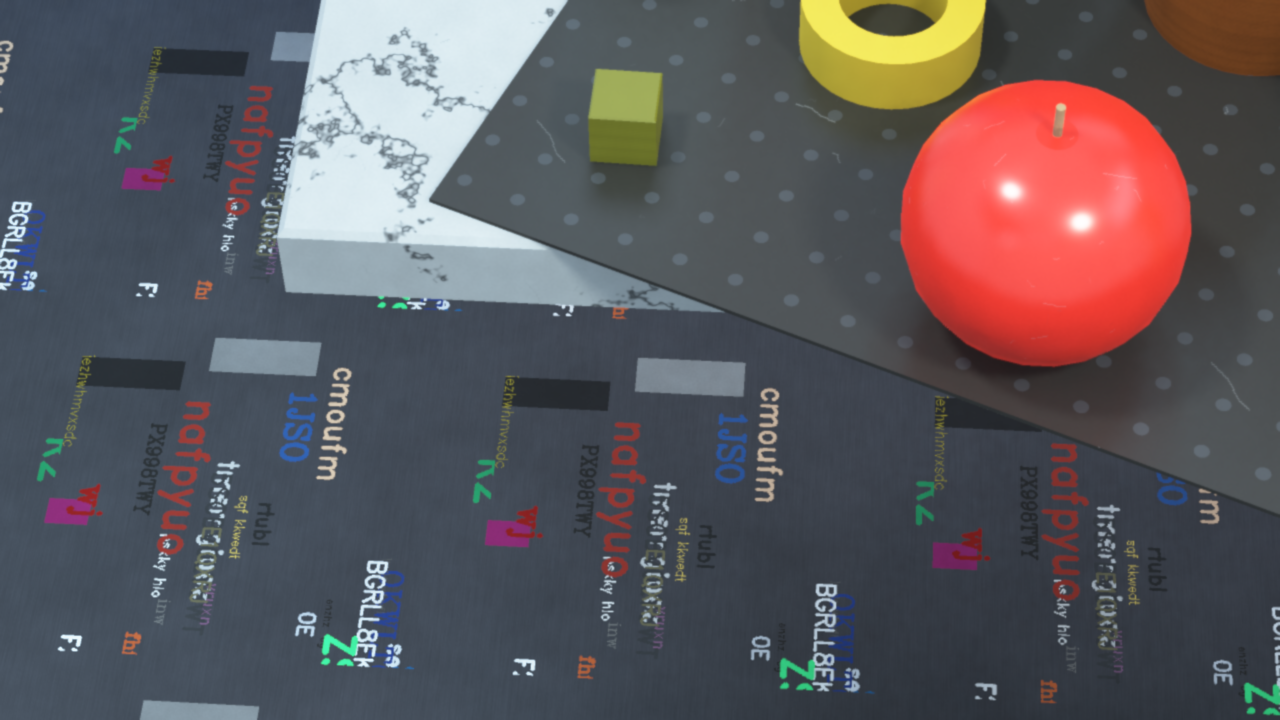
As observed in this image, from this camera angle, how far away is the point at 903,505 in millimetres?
1624

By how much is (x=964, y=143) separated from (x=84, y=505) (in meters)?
0.929

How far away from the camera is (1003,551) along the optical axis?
5.267 ft

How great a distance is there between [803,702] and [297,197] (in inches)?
28.89

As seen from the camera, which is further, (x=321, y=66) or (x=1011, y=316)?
(x=321, y=66)

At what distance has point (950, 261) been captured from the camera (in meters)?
0.792

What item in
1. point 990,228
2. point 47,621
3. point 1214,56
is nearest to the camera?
point 990,228

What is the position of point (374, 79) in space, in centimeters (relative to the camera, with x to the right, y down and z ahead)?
(-7.8, -8.3, 90.2)

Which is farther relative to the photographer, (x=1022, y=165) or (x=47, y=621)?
(x=47, y=621)

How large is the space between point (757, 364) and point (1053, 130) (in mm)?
900

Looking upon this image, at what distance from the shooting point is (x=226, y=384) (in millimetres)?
1680

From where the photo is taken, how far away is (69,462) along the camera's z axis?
164.9 centimetres

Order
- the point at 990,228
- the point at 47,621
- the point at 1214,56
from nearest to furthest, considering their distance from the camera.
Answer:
the point at 990,228 < the point at 1214,56 < the point at 47,621

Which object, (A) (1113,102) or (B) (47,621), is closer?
(A) (1113,102)

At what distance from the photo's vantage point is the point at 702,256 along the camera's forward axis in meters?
0.857

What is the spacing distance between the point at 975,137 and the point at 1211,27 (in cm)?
12.4

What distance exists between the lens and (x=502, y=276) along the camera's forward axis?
874 mm

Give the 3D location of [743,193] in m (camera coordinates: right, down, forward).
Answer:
(0.029, -0.047, 0.871)

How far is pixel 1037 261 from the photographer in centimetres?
78.0

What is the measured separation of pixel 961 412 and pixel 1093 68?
773 millimetres

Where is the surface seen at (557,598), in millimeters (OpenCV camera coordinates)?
(-43, 124, 1591)

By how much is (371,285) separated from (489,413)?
785 mm

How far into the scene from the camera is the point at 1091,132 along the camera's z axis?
78.9 centimetres
